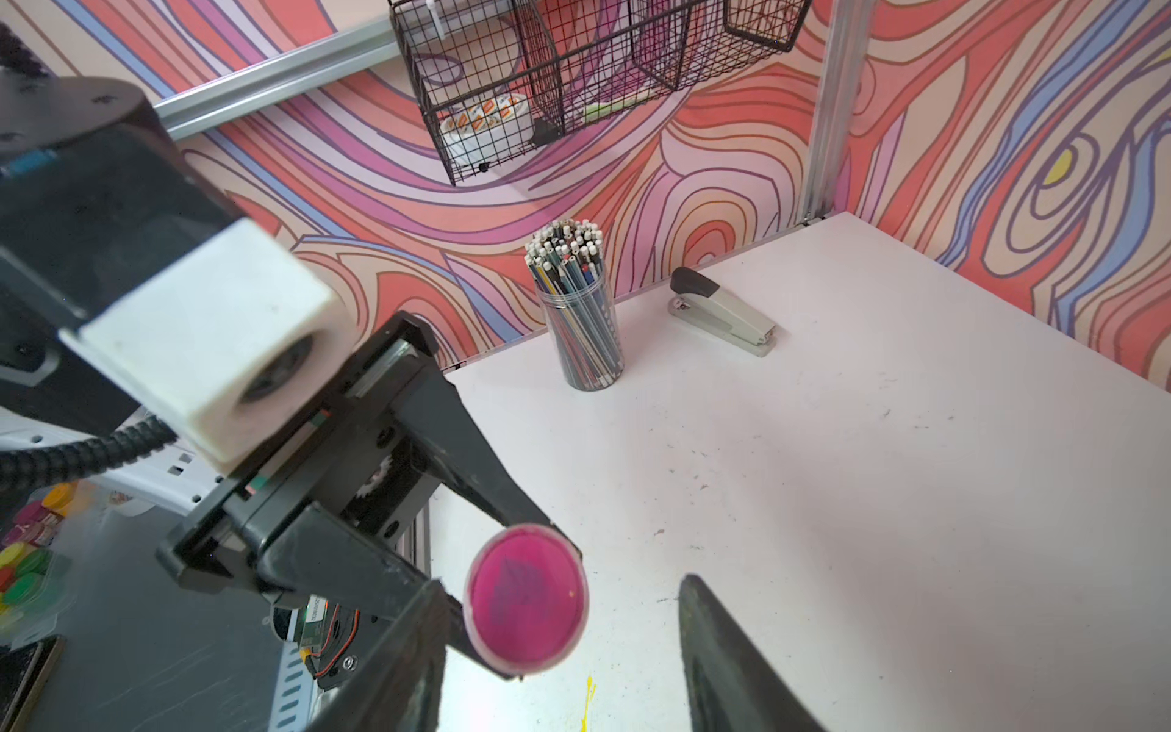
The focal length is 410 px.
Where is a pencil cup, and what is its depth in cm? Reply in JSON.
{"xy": [579, 313], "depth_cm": 45.5}
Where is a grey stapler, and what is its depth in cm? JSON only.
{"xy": [705, 303], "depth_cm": 53.1}
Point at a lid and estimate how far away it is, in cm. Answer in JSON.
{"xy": [526, 593], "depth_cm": 10.6}
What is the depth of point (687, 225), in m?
0.67
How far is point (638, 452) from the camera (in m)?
0.46
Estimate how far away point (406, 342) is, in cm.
16.1
